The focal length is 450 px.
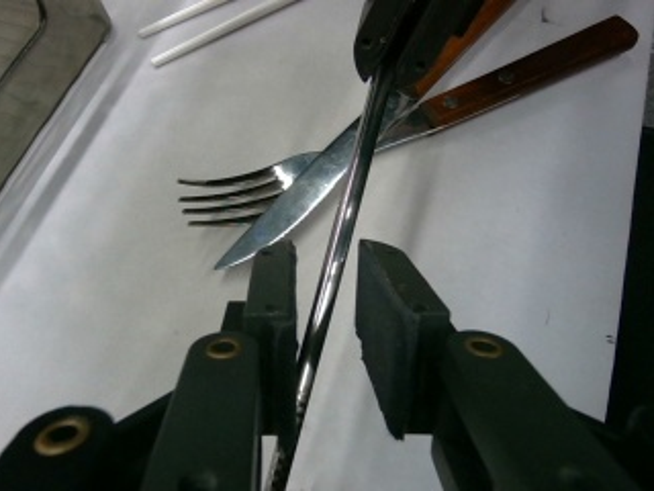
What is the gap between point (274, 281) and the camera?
87 mm

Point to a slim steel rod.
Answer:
(338, 246)

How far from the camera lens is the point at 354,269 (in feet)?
0.550

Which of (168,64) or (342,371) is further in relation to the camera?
(168,64)

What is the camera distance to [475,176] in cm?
18.1

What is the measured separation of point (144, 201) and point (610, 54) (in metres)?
0.204

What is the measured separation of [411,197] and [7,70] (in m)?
0.168

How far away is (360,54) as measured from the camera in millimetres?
119

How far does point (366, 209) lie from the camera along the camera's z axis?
0.578 ft

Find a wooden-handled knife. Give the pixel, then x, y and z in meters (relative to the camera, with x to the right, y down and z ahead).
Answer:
(430, 113), at (0.041, -0.053, 0.183)

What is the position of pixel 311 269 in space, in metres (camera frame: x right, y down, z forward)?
(-0.006, 0.009, 0.167)

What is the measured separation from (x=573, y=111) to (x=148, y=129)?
0.182 meters

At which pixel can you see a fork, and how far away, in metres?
[240, 189], 0.178 metres

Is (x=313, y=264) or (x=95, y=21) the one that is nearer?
(x=313, y=264)

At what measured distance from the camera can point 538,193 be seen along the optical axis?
7.02 inches

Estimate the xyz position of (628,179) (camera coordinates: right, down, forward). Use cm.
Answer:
(11.6, -2.6, 18.0)

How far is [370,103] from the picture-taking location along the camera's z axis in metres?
0.111

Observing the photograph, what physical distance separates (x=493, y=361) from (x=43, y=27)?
0.208 m

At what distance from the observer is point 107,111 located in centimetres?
19.6

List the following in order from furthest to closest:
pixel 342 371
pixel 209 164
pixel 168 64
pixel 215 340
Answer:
pixel 168 64, pixel 209 164, pixel 342 371, pixel 215 340
